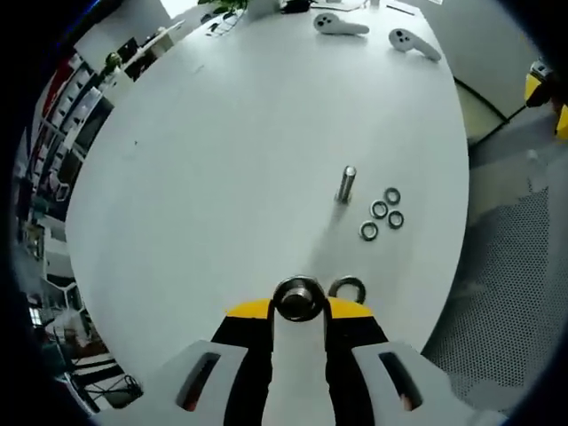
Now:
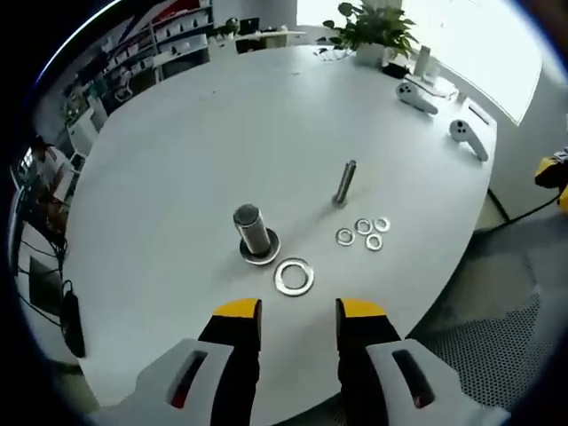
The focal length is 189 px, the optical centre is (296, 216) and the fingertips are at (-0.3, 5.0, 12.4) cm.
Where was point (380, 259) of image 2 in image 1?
[406, 231]
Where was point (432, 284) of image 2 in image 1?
[456, 224]
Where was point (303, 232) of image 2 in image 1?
[329, 250]
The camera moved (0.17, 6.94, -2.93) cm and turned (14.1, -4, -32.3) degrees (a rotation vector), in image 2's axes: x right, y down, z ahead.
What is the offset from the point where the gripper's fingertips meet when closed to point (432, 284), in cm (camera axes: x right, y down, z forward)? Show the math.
In image 1: (456, 224)
Lens distortion: too large to triangulate
Depth by eye ≈ 15.8 cm
Right of the camera ≈ 15.0 cm
Down from the camera ≈ 7.5 cm
Offset = (right, down, depth) − fingertips = (15.0, 7.5, 15.8) − (-0.3, 5.0, 12.4) = (15.3, 2.5, 3.4) cm
Between the fingers? no
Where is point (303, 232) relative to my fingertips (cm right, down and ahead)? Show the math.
In image 1: (329, 250)
Lens distortion: small
Without the rotation = (329, 250) rotated by (-14.1, 4, 32.3) degrees = (306, 318)
Parallax in y = 318 − 232 = 86 px
Pixels from centre = 318 − 216 = 102 px
Depth = (focal length × move down − pixels from centre × move ahead) ÷ parallax = (189 × 6.94 − 102 × (-2.93)) ÷ 86 = (1311.66 − (-298.86)) ÷ 86 = 1610.52 ÷ 86 = 18.7 cm
Right of the camera = (x − centre x) × depth ÷ focal length = (303 − 296) × 18.7 ÷ 189 = 0.7 cm
Down from the camera = (y − centre y) × depth ÷ focal length = (232 − 216) × 18.7 ÷ 189 = 1.6 cm
Offset = (right, down, depth) − fingertips = (0.7, 1.6, 18.7) − (-0.3, 5.0, 12.4) = (1.0, -3.4, 6.3) cm
Between the fingers? no
